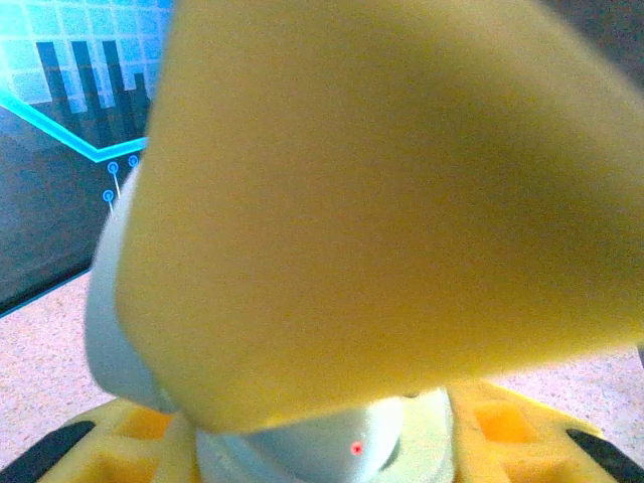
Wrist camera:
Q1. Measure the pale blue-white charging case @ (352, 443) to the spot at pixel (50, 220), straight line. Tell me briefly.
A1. ~60 cm

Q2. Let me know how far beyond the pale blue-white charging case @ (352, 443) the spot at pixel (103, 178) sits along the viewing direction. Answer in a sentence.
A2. The spot at pixel (103, 178) sits 52 cm further back.

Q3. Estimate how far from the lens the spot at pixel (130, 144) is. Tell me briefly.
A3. Looks like 60 cm.

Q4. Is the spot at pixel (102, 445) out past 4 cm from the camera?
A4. yes

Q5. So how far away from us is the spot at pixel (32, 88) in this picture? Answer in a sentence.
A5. It's 46 cm away.

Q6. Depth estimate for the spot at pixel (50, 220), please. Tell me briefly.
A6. 52 cm from the camera.

